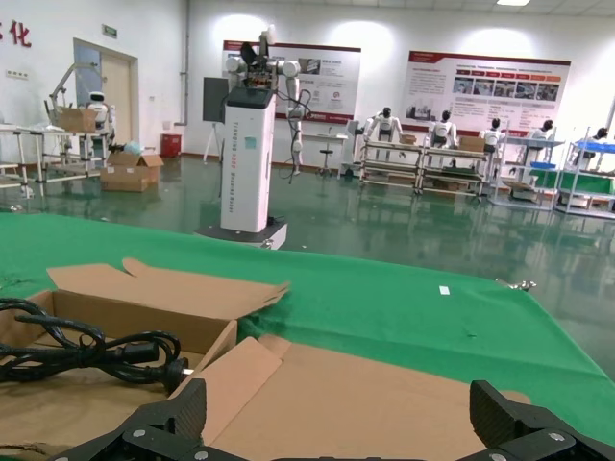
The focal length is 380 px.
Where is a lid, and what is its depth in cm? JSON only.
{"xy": [197, 302], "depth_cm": 50.2}
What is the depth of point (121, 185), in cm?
493.7
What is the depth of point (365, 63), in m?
6.463
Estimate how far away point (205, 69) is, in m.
6.875
